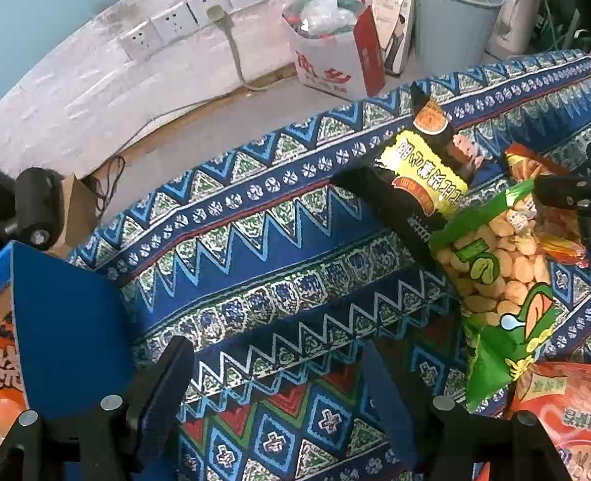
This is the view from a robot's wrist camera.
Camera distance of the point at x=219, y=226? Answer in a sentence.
The depth is 0.217 m.
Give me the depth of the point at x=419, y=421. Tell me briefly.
Somewhere near 0.065 m.
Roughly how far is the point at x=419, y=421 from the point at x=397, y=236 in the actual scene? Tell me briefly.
roughly 0.158 m
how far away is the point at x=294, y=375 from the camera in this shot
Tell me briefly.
Estimated at 0.178 m.
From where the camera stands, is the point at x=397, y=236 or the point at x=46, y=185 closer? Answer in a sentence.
The point at x=397, y=236 sits closer.
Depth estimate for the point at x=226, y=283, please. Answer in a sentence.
It's 0.201 m away.
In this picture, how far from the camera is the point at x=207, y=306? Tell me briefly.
0.194 m.
